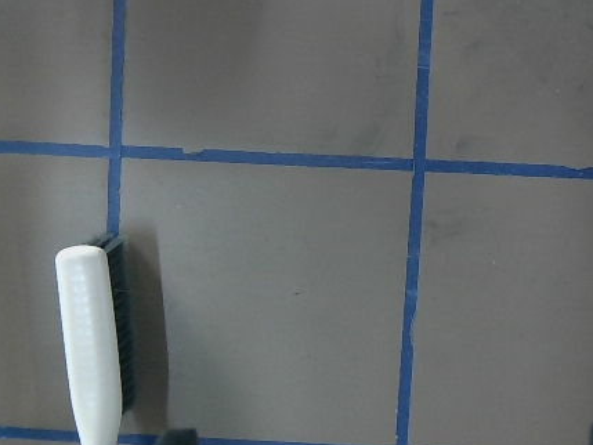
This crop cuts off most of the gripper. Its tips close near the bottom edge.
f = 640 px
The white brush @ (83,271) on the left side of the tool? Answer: Yep.
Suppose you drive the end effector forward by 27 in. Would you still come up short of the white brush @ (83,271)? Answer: Nope.
